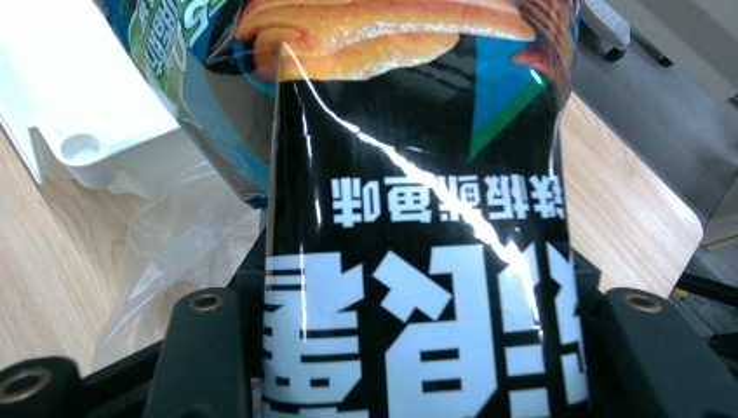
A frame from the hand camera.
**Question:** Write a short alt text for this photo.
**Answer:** Gripper at a black snack package on a wooden table

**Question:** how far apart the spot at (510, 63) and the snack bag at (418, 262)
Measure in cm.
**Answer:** 3.8 centimetres

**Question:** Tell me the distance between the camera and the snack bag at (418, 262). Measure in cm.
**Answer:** 6.1 centimetres

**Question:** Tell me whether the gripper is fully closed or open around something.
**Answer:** Open around a black package

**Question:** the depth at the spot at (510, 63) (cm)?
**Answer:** 6.5 centimetres

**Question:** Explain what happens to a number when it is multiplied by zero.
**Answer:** Any number multiplied by zero becomes zero.

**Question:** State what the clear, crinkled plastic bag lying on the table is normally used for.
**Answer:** Holding or wrapping items

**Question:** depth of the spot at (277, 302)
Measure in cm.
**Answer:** 6.3 centimetres

